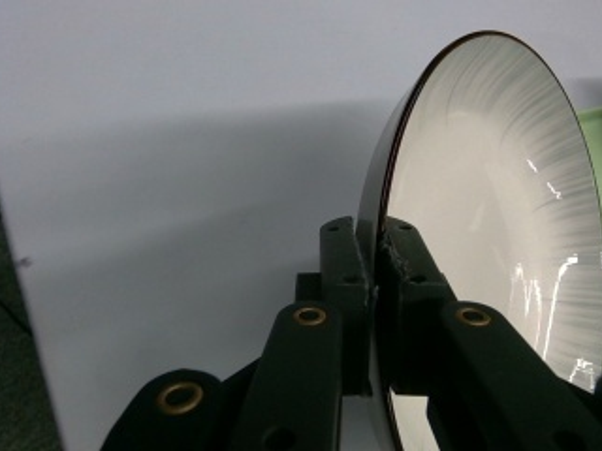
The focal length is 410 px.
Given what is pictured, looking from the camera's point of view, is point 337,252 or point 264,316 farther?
point 264,316

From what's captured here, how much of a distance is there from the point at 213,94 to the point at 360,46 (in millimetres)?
117

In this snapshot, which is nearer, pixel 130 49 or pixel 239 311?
pixel 239 311

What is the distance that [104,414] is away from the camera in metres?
0.151

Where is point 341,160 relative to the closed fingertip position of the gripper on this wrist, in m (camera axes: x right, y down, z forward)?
(0.006, -0.045, 0.121)

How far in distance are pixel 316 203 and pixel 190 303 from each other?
8.2 cm

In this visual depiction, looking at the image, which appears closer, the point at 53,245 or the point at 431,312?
the point at 431,312

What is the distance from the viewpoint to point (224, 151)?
208 millimetres

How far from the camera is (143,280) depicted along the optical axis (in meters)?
0.172

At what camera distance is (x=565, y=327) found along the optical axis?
0.197 meters

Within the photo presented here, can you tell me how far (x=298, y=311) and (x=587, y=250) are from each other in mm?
197

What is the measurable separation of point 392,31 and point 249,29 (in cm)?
11.3

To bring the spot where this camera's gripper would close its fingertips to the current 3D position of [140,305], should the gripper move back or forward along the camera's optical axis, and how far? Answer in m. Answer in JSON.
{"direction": "forward", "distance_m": 0.056}

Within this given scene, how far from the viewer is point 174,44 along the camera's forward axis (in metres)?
0.221

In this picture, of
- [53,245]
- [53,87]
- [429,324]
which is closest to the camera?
[429,324]

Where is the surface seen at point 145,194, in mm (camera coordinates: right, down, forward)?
(-68, -14, 186)

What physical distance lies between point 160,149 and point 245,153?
0.133 ft

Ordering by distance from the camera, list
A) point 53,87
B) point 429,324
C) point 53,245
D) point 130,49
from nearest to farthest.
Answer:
point 429,324 < point 53,245 < point 53,87 < point 130,49

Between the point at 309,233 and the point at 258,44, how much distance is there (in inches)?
4.73

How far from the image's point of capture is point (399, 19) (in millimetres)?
303

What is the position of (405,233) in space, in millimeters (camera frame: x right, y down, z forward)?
(26, 2, 99)

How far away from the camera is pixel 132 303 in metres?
0.167

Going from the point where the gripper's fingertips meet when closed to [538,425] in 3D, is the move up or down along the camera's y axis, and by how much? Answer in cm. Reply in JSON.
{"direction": "down", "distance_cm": 1.6}

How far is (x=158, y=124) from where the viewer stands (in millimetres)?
201

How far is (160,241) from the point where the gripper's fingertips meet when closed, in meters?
0.103

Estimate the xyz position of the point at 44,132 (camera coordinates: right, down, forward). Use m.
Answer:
(-0.109, -0.040, 0.180)

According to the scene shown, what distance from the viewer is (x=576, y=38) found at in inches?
16.21
